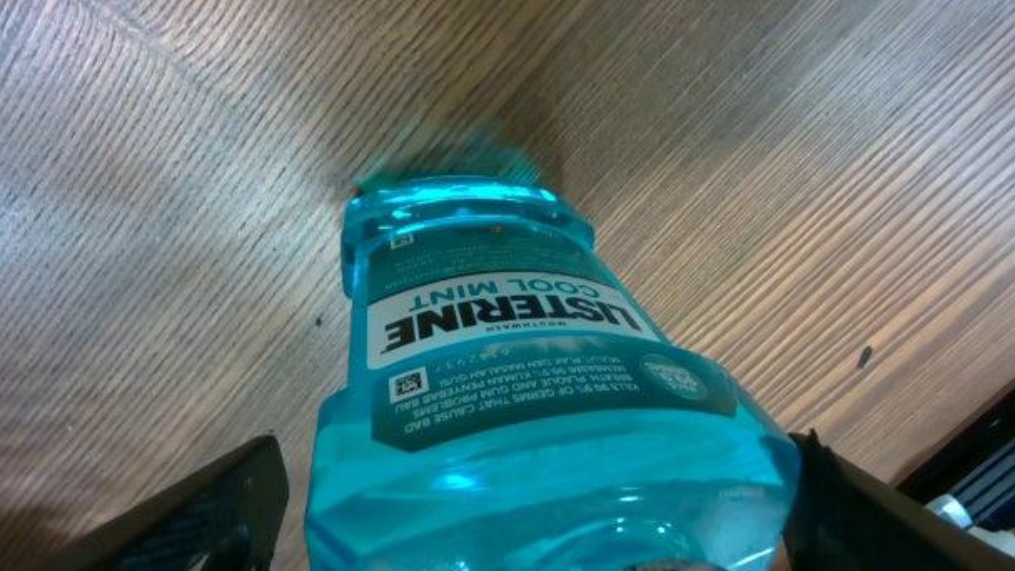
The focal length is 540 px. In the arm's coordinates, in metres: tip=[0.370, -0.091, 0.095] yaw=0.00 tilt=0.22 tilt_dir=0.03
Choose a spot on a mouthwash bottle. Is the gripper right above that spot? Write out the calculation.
Mouthwash bottle: at (540, 443)
Going straight down, the gripper lands at: (460, 235)
Error right in the picture: about -0.002 m
Error up in the picture: about 0.023 m, after correcting for the viewing angle (in raw pixels, the point is below the landing spot)
Picture right, in the arm's axes = (cos(yaw), sin(yaw)) = (cos(0.00), sin(0.00)) = (1.000, 0.000)
Picture up, in the arm's axes = (-sin(yaw), cos(yaw)) = (0.000, 1.000)
Move = error right * picture right + error up * picture up = -0.002 * (1.000, 0.000) + 0.023 * (0.000, 1.000) = (-0.002, 0.023) m
Target = tip + move = (0.370, -0.091) + (-0.002, 0.023) = (0.368, -0.068) m
Distance to move = sqrt((-0.002)^2 + 0.023^2) = 0.023 m
Lined up (within 0.02 m)? 0.023 >= 0.02, so no
